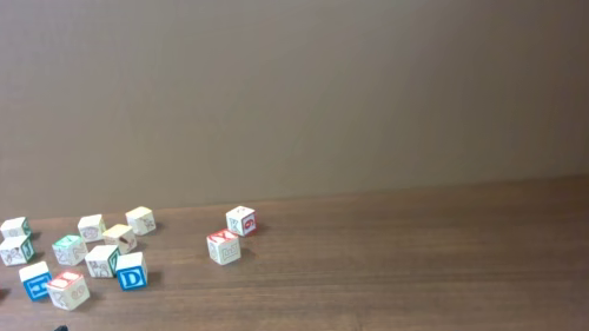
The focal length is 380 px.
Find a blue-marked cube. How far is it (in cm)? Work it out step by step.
Pixel: (132, 265)
Opposite edges: (128, 253), (135, 288)
Apparent span = √((135 - 128)² + (288 - 253)²) = 36 px
Physical span ≈ 4.1 cm
Depth = focal length · physical span / apparent span = 380 · 4.1 / 36 = 43.3 cm
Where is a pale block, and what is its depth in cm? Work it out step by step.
Pixel: (66, 288)
Opposite edges: (60, 274), (76, 306)
Apparent span = √((76 - 60)² + (306 - 274)²) = 36 px
Physical span ≈ 4.1 cm
Depth = focal length · physical span / apparent span = 380 · 4.1 / 36 = 43.3 cm
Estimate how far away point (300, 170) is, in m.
0.613
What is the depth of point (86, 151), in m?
0.616
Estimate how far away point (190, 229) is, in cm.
56.6
